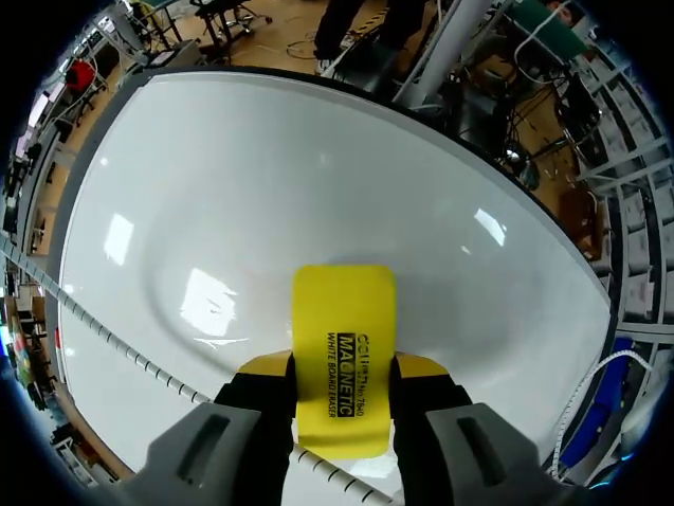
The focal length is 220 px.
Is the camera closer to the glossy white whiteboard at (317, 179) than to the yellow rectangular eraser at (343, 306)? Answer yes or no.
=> no
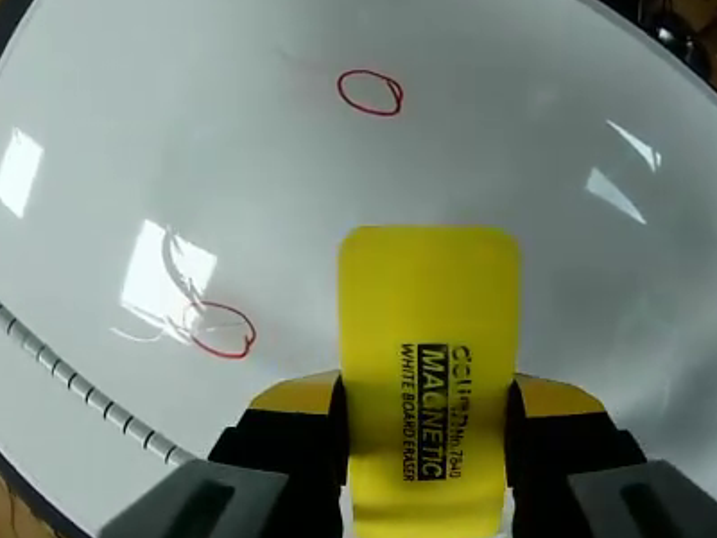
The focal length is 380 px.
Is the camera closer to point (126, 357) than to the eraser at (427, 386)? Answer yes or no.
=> no
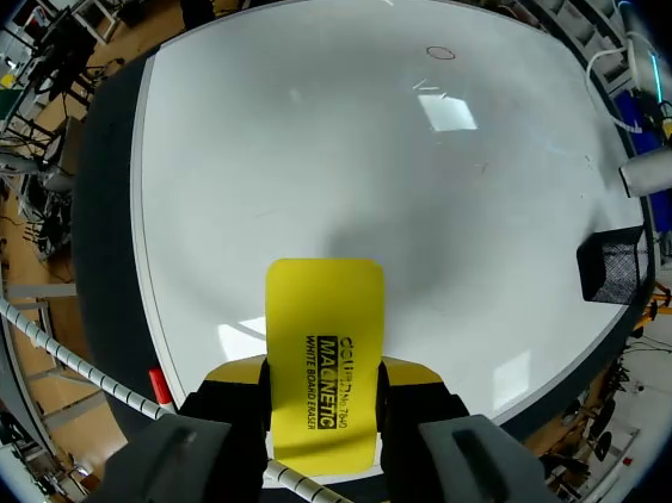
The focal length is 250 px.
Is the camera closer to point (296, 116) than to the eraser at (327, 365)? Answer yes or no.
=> no
